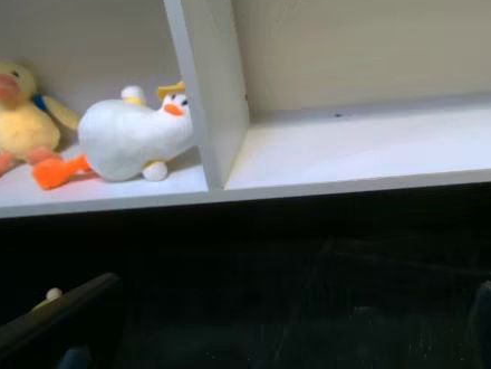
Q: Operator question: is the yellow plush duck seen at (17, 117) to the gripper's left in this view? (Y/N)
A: Y
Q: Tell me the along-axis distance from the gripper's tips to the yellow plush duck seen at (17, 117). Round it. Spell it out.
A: Thirty centimetres
